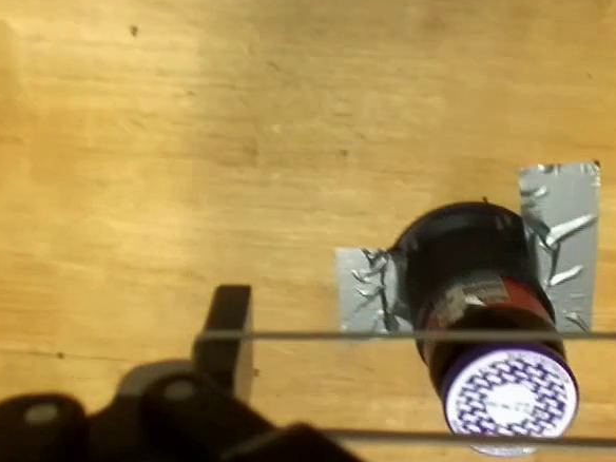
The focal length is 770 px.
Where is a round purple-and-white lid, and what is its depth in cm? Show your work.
Location: (508, 386)
Endpoints: (445, 390), (577, 393)
Apparent size = √((577 − 445)² + (393 − 390)²) = 132 px
Actual size ≈ 6.4 cm
Depth = focal length × actual size / apparent size = 770 × 6.4 / 132 = 37.3 cm
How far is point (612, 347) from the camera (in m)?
0.520
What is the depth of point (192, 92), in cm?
45.9
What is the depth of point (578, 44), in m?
0.445
